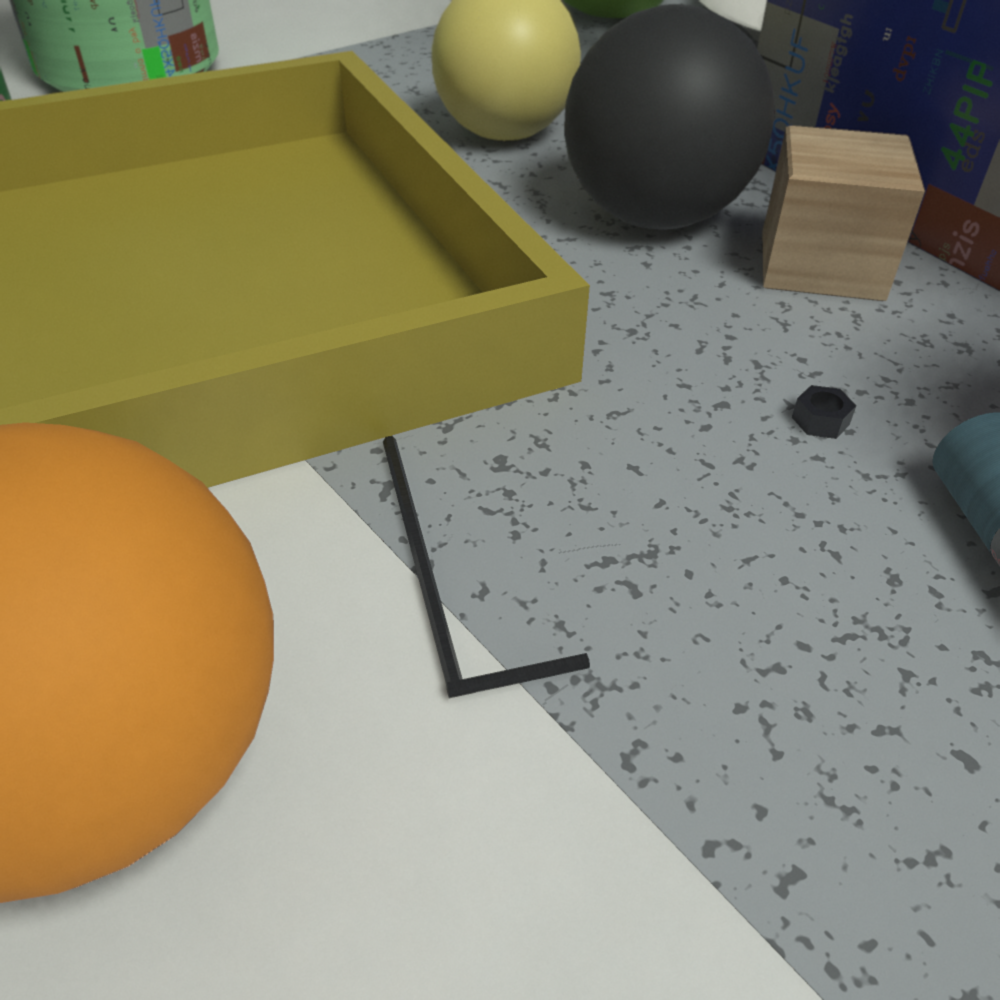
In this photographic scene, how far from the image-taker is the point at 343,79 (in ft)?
1.14

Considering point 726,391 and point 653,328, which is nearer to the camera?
point 726,391

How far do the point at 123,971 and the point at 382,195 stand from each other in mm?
257

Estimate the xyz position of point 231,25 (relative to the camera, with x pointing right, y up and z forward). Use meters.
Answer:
(-0.135, 0.239, 0.465)

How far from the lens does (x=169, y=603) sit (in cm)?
12.5

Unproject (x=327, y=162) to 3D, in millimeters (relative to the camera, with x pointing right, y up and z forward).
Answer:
(-64, 126, 344)

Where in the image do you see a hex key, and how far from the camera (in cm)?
(437, 611), 19.1 cm

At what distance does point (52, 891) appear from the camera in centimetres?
13.0

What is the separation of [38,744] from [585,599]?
0.11 m

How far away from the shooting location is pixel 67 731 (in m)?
0.12

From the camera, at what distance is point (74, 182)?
0.33 m

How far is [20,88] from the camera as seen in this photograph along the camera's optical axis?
1.321 ft

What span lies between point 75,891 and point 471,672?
78 mm

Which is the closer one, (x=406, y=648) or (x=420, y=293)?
(x=406, y=648)

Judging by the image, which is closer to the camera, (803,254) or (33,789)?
(33,789)

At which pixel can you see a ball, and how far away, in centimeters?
[505, 64], 32.6 centimeters

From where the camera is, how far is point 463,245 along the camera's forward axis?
0.28 m

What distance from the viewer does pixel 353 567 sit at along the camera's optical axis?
20.4 cm

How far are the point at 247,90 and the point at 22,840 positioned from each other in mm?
295
